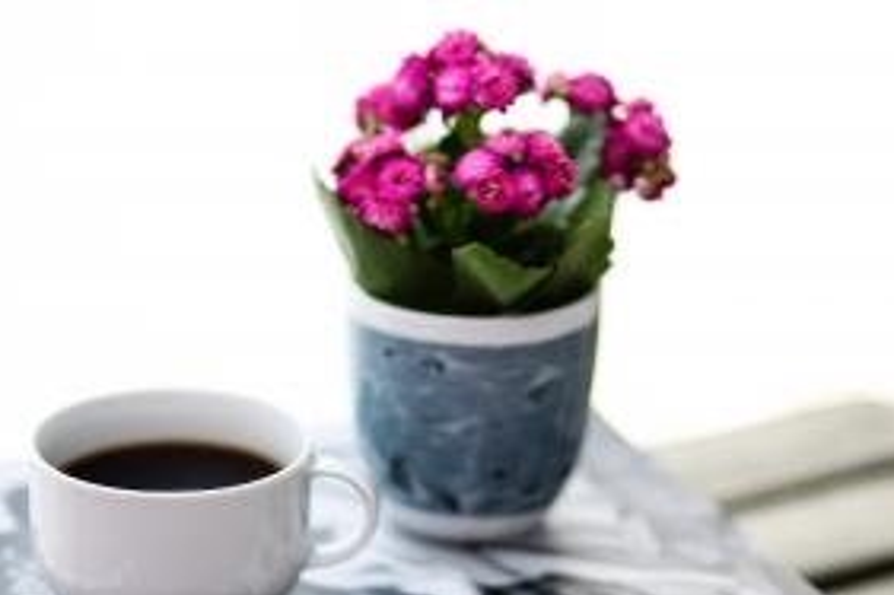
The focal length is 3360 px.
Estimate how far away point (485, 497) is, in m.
1.130
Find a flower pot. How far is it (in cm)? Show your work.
Pixel: (472, 412)
Edges: (357, 434), (590, 389)
Apparent size = sqrt((590 - 357)**2 + (434 - 389)**2) = 237 px
True size ~ 7.9 cm
Distance from the camera = focal length * true size / apparent size = 3360 * 7.9 / 237 = 112.0 cm
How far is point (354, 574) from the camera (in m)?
1.118
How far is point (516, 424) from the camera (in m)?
1.123
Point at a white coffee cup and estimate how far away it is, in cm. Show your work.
Pixel: (182, 526)
Edges: (30, 513), (377, 513)
Apparent size = 377 - 30 = 347 px
True size ~ 10.8 cm
Distance from the camera = focal length * true size / apparent size = 3360 * 10.8 / 347 = 104.6 cm
